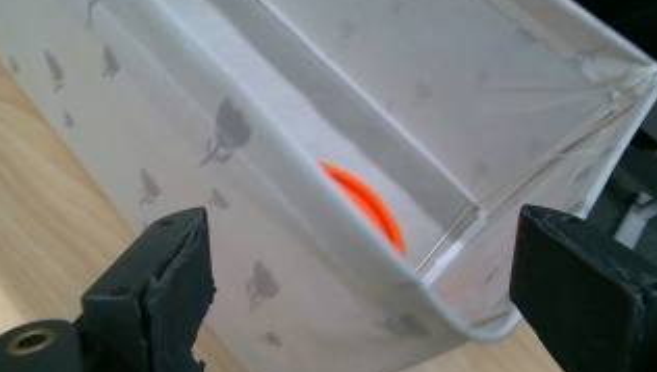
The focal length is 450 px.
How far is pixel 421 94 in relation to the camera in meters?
0.438

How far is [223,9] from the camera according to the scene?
48.2 cm

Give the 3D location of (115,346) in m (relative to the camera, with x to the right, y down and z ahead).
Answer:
(-0.031, 0.023, 0.064)

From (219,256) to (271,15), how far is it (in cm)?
34.9

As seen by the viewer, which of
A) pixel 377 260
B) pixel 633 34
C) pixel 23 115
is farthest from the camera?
pixel 633 34

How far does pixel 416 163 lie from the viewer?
0.451 meters

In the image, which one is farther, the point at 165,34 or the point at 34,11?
the point at 34,11

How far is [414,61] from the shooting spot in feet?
1.403

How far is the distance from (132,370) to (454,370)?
0.328 metres

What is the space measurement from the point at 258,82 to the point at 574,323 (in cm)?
40.1

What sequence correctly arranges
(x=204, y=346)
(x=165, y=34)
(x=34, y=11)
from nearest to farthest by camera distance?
1. (x=165, y=34)
2. (x=34, y=11)
3. (x=204, y=346)

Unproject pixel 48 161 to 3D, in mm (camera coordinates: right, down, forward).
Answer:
(-207, -18, 331)

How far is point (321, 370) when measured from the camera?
9.10 inches

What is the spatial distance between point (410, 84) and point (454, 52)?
54 mm

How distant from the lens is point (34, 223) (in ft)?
0.996

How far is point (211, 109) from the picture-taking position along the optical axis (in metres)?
0.175

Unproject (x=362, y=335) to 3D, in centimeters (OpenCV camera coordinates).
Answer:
(1.4, 6.3, 18.9)

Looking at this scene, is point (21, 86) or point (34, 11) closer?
point (34, 11)

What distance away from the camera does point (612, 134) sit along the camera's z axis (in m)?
0.289

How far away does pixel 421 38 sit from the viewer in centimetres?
41.3

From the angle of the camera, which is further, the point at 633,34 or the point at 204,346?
the point at 633,34

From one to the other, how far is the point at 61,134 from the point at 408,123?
309 mm

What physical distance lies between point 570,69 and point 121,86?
12.22 inches
